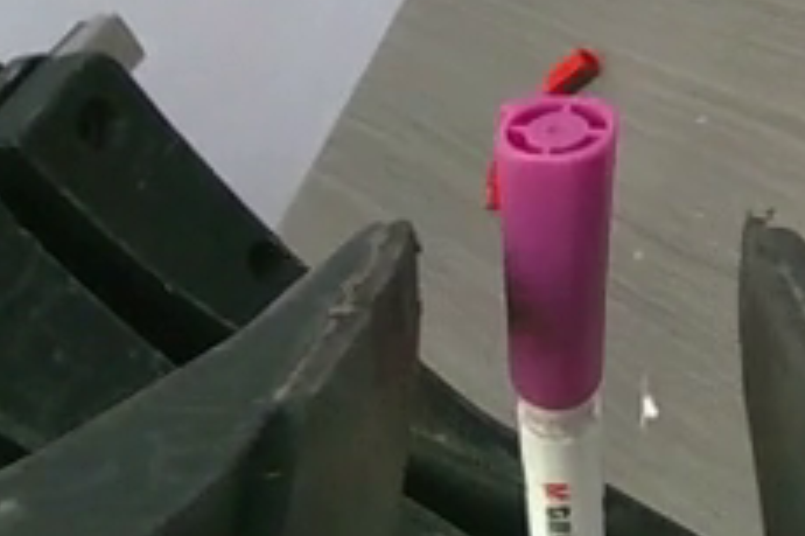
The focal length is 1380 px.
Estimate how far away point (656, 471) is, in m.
0.541
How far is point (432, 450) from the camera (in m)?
0.194
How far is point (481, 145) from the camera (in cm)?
70.3
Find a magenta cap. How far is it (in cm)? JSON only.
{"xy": [554, 148], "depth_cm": 13.2}
